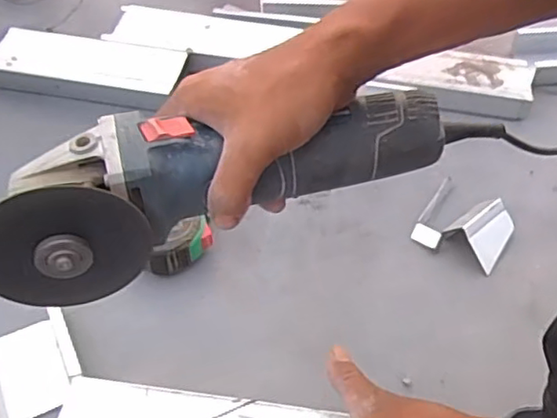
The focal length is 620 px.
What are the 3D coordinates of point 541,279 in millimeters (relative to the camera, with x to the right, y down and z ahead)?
(244, 66, 568)

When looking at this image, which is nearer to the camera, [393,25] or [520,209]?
[393,25]

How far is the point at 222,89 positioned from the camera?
36.0 cm

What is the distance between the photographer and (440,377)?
19.89 inches

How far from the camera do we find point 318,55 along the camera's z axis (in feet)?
1.120

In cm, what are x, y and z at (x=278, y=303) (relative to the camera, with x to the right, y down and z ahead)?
(0.0, 8.3, 54.8)

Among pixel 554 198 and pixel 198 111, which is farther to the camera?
pixel 554 198

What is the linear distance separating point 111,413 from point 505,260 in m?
0.376

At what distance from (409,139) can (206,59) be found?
415 mm

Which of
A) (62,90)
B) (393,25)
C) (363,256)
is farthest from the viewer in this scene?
(62,90)

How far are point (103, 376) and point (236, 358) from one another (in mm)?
102

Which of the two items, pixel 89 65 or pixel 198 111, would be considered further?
pixel 89 65

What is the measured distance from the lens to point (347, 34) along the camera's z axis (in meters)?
0.341

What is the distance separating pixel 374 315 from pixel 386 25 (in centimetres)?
28.0

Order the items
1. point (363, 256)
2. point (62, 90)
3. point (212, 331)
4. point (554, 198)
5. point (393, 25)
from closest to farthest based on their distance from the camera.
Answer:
point (393, 25)
point (212, 331)
point (363, 256)
point (554, 198)
point (62, 90)

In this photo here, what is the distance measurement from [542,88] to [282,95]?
0.555 m

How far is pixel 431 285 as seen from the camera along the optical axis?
1.859 feet

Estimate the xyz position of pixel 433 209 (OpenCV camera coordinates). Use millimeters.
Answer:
(156, 1, 620)

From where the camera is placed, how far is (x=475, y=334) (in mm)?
525

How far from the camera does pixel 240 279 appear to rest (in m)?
0.563

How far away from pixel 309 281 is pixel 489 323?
162mm

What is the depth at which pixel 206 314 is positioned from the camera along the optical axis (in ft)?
1.724

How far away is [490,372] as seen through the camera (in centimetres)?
50.6
